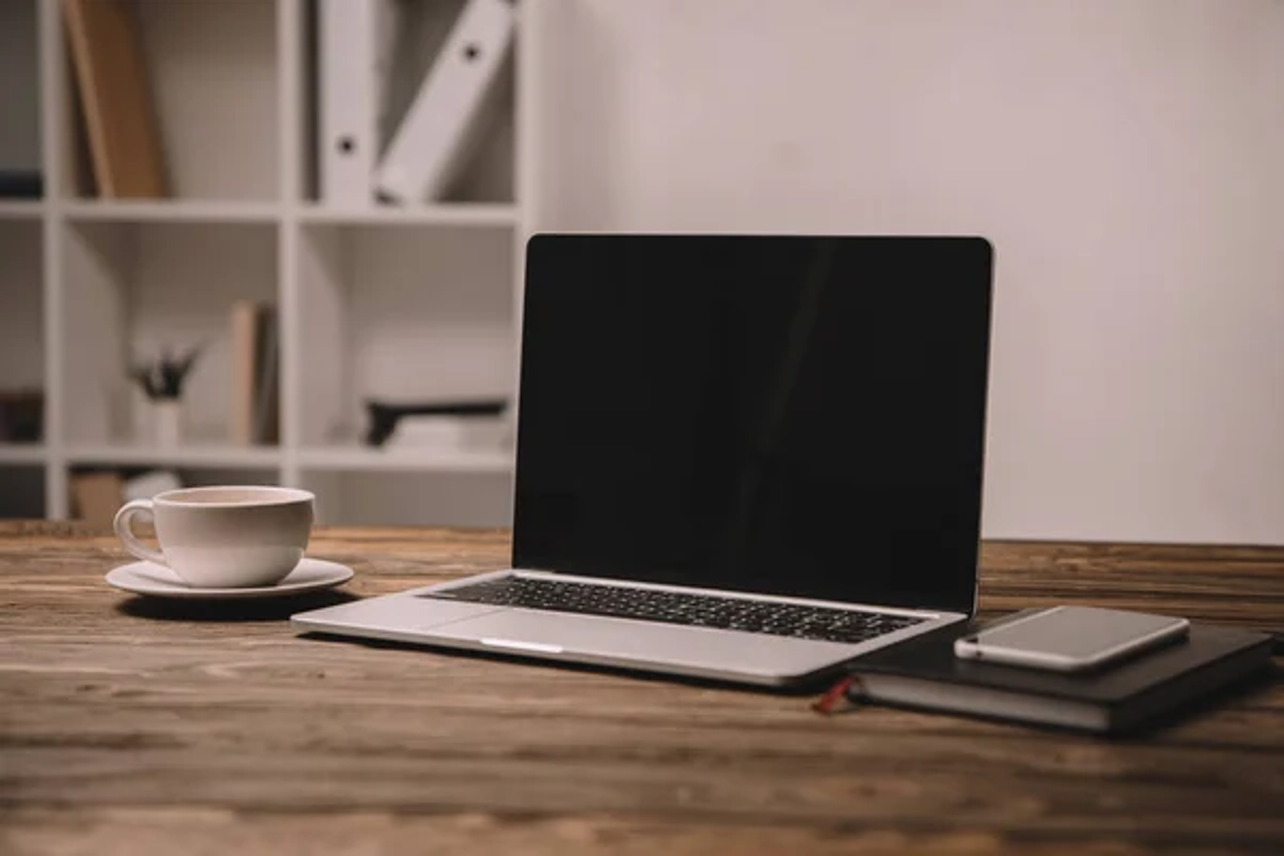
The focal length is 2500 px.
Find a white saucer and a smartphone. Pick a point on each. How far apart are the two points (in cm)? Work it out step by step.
White saucer: pixel (180, 589), depth ~ 151.3 cm
Smartphone: pixel (1071, 638), depth ~ 129.1 cm
Difference across the image ~ 50.1 cm
Depth difference = 151.3 - 129.1 = 22.2 cm
Straight-line distance = sqrt(difference across the image**2 + depth difference**2) = sqrt(50.1**2 + 22.2**2) = 54.8 cm
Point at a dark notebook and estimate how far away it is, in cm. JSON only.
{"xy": [1062, 692], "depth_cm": 122.8}
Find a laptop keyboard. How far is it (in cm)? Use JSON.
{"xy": [683, 610], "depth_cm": 146.6}
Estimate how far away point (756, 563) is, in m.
1.525
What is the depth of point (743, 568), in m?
1.529
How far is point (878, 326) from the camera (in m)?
1.498
